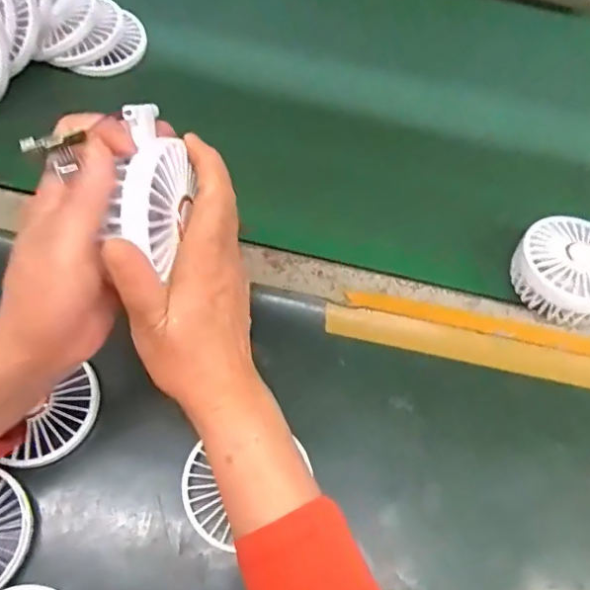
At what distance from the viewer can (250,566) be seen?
30.3cm

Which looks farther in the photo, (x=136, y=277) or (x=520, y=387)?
(x=520, y=387)

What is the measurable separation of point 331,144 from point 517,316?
0.768ft

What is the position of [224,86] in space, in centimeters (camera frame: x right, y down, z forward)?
(-7.0, -20.9, 57.9)

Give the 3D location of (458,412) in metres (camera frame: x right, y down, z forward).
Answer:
(0.123, 0.089, 0.427)

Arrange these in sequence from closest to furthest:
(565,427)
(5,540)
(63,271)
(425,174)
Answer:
(63,271)
(5,540)
(565,427)
(425,174)

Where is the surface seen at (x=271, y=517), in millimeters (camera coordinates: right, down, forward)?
(-13, 121, 308)

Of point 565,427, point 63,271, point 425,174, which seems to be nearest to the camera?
point 63,271

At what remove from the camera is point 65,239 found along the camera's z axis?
28.4cm

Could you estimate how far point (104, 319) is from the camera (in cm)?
32.1

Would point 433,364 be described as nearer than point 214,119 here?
Yes

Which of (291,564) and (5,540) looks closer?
(291,564)

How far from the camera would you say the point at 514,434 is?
42.1cm

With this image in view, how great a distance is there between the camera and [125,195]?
29.4 cm

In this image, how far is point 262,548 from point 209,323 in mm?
125

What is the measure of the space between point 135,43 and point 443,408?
45.0 cm

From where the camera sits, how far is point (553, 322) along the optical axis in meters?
0.457

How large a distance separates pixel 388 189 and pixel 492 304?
5.60 inches

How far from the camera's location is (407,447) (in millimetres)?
416

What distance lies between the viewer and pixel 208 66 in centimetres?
58.8

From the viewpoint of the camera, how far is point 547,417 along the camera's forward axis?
1.403ft

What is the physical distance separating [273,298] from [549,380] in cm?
22.4

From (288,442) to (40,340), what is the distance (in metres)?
0.143
